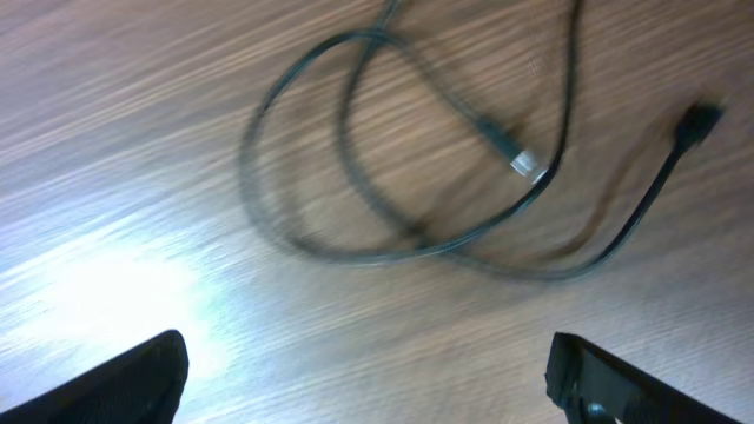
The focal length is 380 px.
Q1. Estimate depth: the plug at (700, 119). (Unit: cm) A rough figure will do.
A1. roughly 15cm

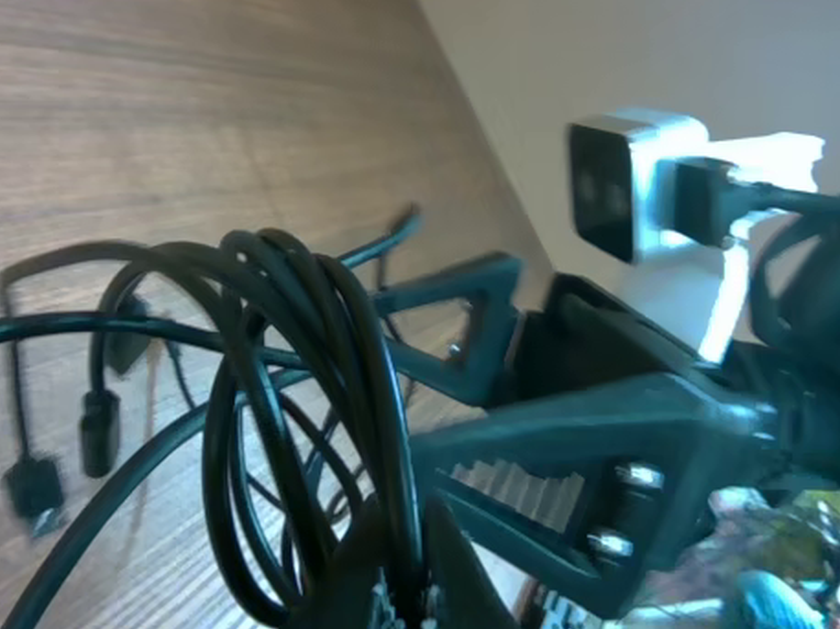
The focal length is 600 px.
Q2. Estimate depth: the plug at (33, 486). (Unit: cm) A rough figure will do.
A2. roughly 25cm

